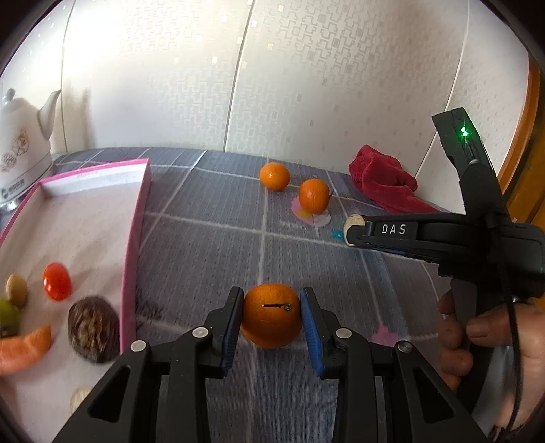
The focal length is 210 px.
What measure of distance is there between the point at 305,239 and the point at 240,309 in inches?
4.74

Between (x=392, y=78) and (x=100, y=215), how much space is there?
18.34 inches

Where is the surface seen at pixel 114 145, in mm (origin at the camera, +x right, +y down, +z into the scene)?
(-306, -180, 294)

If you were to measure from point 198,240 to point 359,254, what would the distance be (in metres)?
0.163

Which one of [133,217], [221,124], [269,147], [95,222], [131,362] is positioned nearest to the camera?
[131,362]

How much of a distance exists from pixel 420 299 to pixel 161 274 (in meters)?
0.251

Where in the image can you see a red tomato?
[57,280]

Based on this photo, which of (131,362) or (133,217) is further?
(133,217)

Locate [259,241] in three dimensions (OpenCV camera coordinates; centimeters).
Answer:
(-1.1, 0.4, 19.2)

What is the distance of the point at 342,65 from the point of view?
23.2 centimetres

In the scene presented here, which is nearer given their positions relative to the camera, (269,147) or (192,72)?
(192,72)

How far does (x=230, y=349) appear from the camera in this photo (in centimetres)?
7.6

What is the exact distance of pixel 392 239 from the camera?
4.18 inches

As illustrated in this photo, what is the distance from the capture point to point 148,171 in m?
0.208

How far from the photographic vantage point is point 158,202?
0.202 m

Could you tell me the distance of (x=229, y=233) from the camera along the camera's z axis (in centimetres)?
19.2

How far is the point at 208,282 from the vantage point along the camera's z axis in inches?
5.92

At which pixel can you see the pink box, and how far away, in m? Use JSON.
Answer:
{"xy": [134, 245], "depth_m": 0.135}

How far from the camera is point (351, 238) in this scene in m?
0.191
